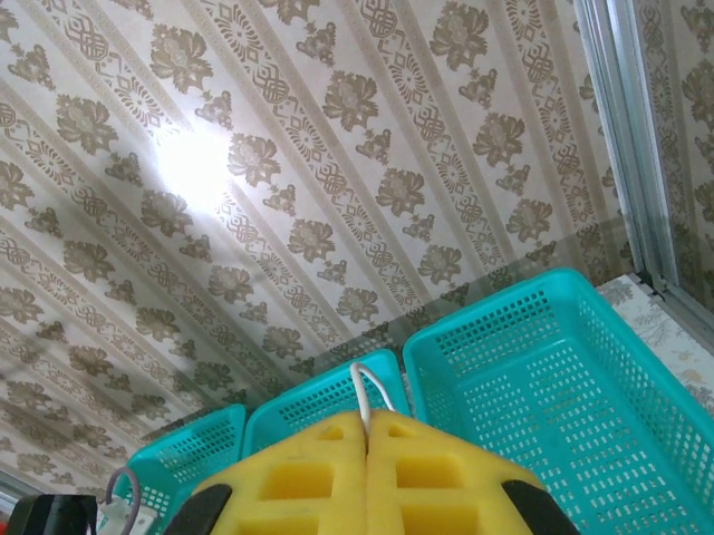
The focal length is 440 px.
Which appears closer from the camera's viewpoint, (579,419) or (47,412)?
(579,419)

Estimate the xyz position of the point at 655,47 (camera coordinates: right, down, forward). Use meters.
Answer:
(0.306, -0.228, 0.446)

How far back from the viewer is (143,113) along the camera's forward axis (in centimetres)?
50.3

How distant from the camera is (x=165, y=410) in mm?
775

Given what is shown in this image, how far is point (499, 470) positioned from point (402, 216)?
0.548 m

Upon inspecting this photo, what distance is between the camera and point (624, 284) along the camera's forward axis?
65.1 centimetres

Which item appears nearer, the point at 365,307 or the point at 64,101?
the point at 64,101

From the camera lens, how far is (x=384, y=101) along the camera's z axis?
51.9cm

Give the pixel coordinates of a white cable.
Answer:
(364, 405)

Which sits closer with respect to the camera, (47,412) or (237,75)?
(237,75)

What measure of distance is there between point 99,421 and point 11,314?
255 millimetres

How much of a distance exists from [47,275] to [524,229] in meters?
0.684

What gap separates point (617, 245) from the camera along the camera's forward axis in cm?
65.8

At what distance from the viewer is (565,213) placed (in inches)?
24.44

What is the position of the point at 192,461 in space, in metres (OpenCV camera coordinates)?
(-0.306, 0.355, 0.787)

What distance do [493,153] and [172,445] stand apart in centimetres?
71.1

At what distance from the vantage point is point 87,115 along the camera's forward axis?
19.65 inches

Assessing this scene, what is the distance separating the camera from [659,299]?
62.8 centimetres
